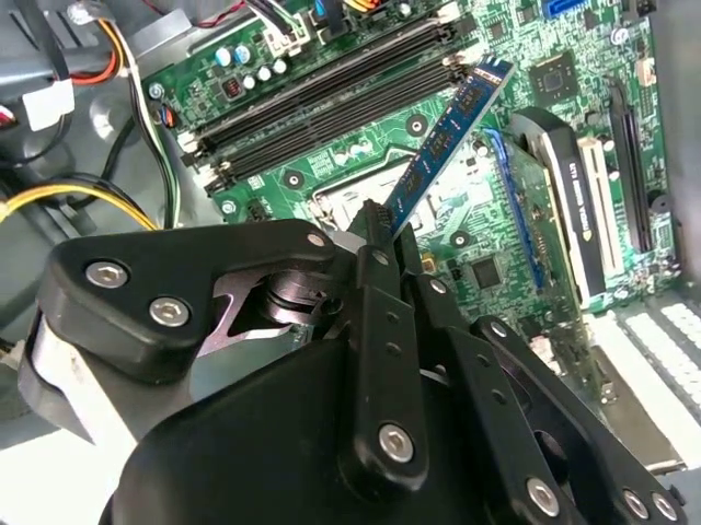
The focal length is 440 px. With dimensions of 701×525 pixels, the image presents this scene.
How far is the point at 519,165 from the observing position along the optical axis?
20.7 centimetres

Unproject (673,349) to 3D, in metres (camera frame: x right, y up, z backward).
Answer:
(0.185, -0.052, -0.245)

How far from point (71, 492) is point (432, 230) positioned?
211mm

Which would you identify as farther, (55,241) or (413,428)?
(55,241)

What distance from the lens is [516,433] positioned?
7.9 cm

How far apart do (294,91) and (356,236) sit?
0.11 meters

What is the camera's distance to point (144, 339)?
0.221 feet

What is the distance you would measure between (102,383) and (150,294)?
0.02m

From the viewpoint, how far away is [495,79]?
0.13m

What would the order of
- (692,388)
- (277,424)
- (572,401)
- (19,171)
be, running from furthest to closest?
(19,171), (692,388), (572,401), (277,424)

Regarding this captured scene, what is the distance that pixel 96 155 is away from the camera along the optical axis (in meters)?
0.26

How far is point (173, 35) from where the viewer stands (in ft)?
0.72

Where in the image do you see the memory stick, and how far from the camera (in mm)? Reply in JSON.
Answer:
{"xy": [449, 131], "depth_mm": 148}

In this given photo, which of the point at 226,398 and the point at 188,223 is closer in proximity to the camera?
the point at 226,398

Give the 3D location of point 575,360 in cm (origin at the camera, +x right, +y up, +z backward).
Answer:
(13.2, -5.9, -25.2)

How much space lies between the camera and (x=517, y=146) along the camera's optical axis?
207 mm

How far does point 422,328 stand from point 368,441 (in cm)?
5.3

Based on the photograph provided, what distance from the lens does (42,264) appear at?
0.26 meters
